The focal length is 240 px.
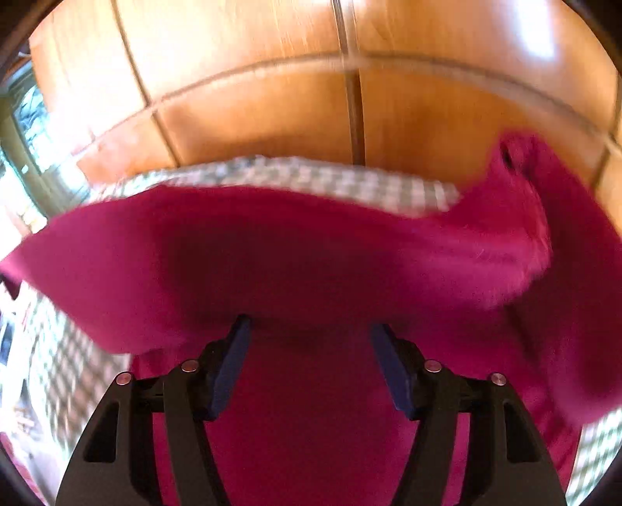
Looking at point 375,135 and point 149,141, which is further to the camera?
point 149,141

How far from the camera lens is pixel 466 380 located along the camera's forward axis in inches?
2.73

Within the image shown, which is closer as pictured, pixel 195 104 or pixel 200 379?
pixel 200 379

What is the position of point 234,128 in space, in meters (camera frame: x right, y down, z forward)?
(-0.130, -0.221, 0.343)

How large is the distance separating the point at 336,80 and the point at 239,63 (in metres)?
0.143

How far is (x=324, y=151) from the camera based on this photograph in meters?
0.350

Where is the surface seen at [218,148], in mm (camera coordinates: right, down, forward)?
(-170, -204, 380)

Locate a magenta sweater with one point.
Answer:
[311, 253]

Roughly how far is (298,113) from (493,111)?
0.924 feet

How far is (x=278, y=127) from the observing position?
1.095ft

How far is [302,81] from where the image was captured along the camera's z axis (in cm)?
26.6

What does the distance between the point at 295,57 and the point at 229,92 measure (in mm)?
117

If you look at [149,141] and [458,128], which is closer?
[458,128]

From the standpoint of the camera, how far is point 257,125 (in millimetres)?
335

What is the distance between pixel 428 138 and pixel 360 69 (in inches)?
5.34

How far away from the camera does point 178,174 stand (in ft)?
1.259

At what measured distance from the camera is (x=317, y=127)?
324mm

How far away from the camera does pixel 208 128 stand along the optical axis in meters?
0.348
